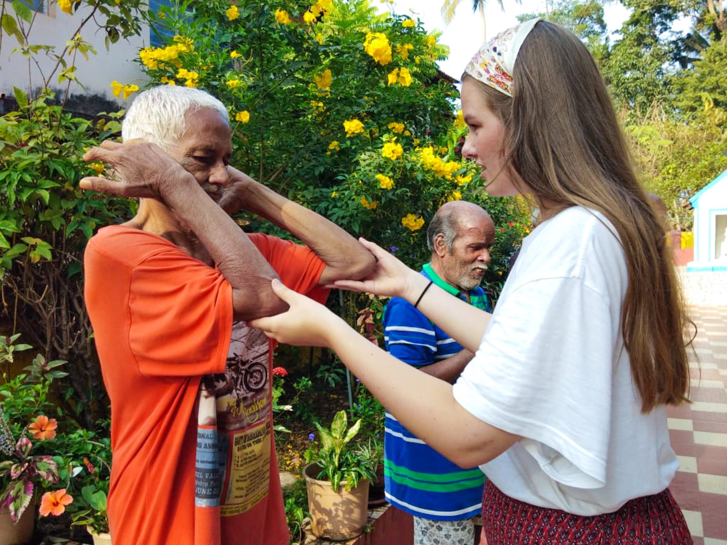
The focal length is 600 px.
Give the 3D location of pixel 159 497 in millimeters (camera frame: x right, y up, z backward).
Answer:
(-448, -496, -1332)

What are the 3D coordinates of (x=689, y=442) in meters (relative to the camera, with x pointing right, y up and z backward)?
(2.78, -1.45, -5.12)

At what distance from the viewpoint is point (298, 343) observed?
1.28m

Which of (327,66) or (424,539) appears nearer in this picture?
(424,539)

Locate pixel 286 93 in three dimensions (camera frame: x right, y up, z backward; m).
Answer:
(-0.48, 1.12, -3.77)

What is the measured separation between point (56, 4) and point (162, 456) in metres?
4.75

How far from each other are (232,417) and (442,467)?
122 cm

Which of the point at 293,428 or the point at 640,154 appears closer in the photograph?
the point at 293,428

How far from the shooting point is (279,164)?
13.3 feet

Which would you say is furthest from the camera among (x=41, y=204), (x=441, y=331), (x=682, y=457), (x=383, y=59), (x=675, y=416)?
(x=675, y=416)

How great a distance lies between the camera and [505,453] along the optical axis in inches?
50.9

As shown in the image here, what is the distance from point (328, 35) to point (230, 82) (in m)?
1.04

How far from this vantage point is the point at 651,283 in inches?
44.0

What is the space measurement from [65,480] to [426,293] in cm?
190

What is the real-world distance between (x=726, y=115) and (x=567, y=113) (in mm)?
28198

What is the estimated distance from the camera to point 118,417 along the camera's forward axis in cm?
141

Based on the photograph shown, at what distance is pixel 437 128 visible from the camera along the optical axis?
4331mm

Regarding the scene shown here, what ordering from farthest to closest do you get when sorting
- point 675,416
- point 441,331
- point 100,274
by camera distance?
point 675,416, point 441,331, point 100,274

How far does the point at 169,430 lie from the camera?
1.35 metres

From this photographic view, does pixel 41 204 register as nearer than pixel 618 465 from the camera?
No

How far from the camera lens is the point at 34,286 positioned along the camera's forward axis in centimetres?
329

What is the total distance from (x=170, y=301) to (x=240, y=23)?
2766 millimetres

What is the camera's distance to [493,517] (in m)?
1.36
